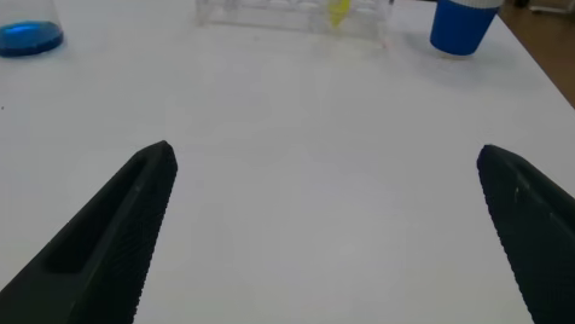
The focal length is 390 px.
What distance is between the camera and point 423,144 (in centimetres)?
35.7

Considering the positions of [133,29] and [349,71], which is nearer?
[349,71]

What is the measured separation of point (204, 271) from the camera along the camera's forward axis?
24.7 cm

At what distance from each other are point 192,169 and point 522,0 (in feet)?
10.20

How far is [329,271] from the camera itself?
0.831 feet

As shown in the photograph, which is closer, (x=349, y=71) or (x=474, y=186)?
(x=474, y=186)

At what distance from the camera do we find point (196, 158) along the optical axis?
0.32 metres

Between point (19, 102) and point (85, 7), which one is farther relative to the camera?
point (85, 7)

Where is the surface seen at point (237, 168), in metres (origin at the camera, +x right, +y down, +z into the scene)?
(-0.040, 0.006, 0.318)

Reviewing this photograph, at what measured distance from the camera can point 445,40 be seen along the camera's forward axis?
476 mm

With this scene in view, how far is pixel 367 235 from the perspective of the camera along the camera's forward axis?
27.7 cm

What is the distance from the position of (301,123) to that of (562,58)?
240.3cm

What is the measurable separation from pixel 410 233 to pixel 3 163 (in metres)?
0.31

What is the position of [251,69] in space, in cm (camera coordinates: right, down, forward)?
(-3.9, -10.1, 43.4)

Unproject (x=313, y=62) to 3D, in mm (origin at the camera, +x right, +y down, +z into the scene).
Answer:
(30, -115, 455)

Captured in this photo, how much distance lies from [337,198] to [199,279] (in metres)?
0.12

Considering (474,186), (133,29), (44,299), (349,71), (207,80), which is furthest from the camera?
(133,29)

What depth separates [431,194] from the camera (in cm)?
31.1

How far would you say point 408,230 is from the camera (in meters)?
0.28

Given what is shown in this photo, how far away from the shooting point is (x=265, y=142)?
0.34 m

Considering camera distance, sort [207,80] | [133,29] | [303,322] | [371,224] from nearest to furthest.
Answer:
[303,322] < [371,224] < [207,80] < [133,29]

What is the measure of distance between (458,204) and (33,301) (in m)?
0.29

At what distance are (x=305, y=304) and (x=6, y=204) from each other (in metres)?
0.22
